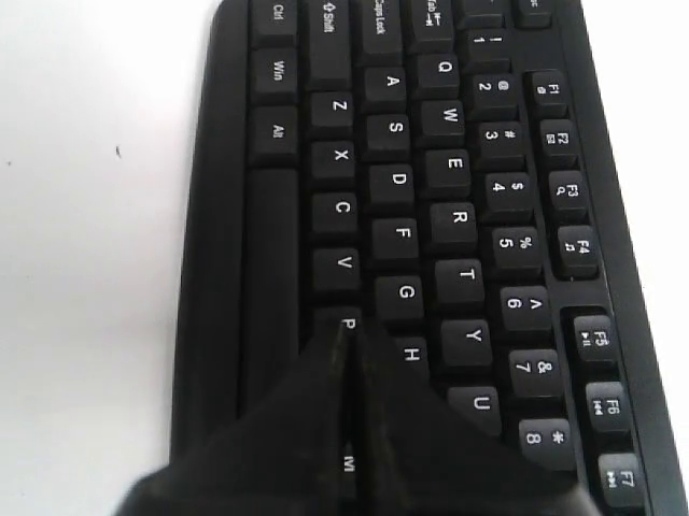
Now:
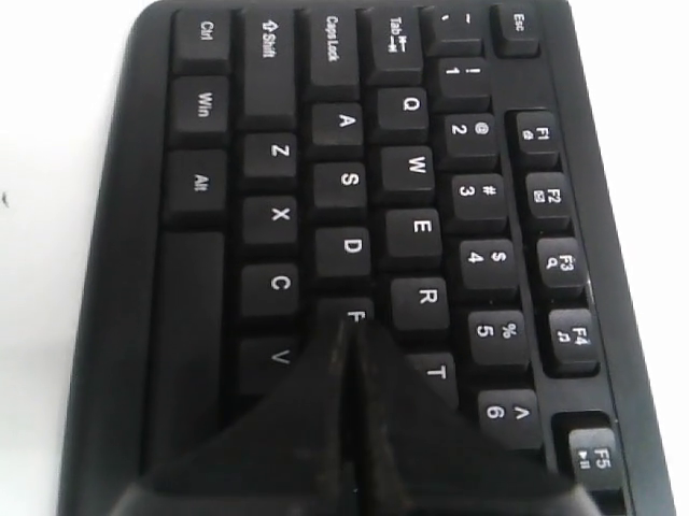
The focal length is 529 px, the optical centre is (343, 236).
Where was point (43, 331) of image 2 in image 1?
[155, 251]
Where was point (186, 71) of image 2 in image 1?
[262, 45]
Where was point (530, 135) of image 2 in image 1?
[543, 90]
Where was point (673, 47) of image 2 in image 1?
[668, 21]
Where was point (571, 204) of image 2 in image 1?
[577, 145]
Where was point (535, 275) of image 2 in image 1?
[547, 200]
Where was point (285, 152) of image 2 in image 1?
[344, 106]
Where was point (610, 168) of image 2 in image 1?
[613, 122]
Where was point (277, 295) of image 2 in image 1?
[341, 216]
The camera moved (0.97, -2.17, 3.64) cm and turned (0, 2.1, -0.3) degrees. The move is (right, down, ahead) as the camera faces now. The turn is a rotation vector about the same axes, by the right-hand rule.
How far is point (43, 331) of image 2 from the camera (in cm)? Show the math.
In image 1: (155, 251)
Lens distortion: small
With the camera's turn undone = (155, 251) rotated by (0, -2.1, 0.3) degrees = (133, 250)
Disparity in x = 133 - 43 = 90 px
Pixels from centre = 133 - 343 = -210 px
Depth = (focal length * move right - pixels from centre * move ahead) / disparity = (529 * 0.97 - (-210) * 3.64) / 90 = (513.13 - (-764.4)) / 90 = 1277.53 / 90 = 14.2 cm
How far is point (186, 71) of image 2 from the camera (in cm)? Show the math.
In image 1: (262, 45)
Lens distortion: small
With the camera's turn undone = (262, 45) rotated by (0, -2.1, 0.3) degrees = (243, 43)
Disparity in x = 243 - 186 = 57 px
Pixels from centre = 243 - 343 = -100 px
Depth = (focal length * move right - pixels from centre * move ahead) / disparity = (529 * 0.97 - (-100) * 3.64) / 57 = (513.13 - (-364)) / 57 = 877.13 / 57 = 15.4 cm
